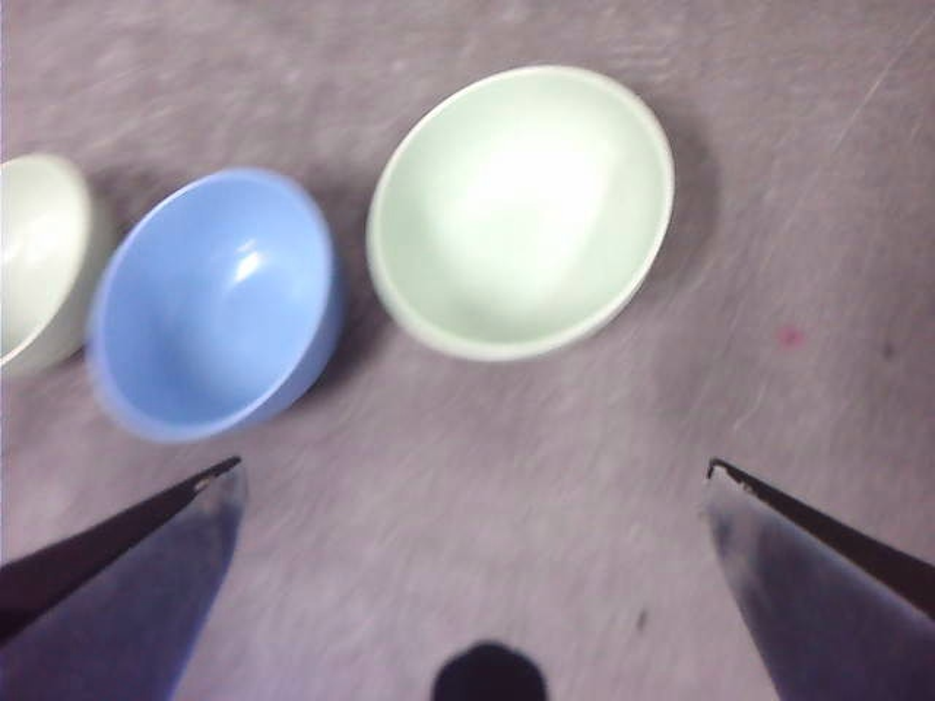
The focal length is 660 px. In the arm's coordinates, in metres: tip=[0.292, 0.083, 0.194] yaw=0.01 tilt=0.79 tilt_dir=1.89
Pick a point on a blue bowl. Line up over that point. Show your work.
Blue bowl: at (219, 313)
Spot straight below the gripper: (601, 564)
Error right in the picture ≈ -0.208 m
Error up in the picture ≈ 0.139 m
Picture right, in the arm's axes = (cos(yaw), sin(yaw)) = (cos(0.01), sin(0.01)) = (1.000, 0.010)
Picture up, in the arm's axes = (-sin(yaw), cos(yaw)) = (-0.010, 1.000)
Move = error right × picture right + error up × picture up = -0.208 × (1.000, 0.010) + 0.139 × (-0.010, 1.000) = (-0.209, 0.137) m
New position = tip + move = (0.292, 0.083) + (-0.209, 0.137) = (0.083, 0.220) m
Length of the move = √((-0.209)² + 0.137²) = 0.250 m
Lined up already (within 0.02 m)? 0.250 ≥ 0.02, so no
